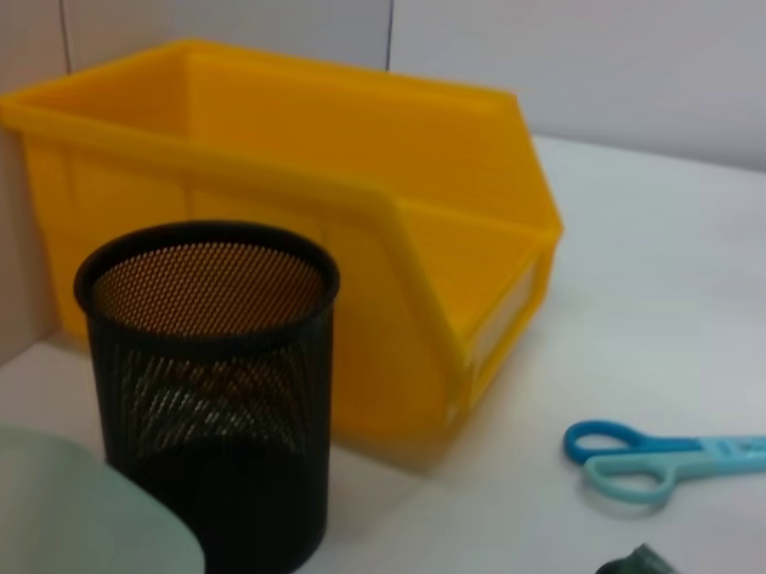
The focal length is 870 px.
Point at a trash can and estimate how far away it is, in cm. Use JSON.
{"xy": [211, 314], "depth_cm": 32.1}
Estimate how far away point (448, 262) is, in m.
0.44
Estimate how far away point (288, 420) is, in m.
0.27
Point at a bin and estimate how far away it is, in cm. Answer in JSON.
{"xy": [408, 175], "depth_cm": 43.8}
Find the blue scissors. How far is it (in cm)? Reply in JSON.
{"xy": [669, 458], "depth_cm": 35.3}
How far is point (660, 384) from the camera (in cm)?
41.6
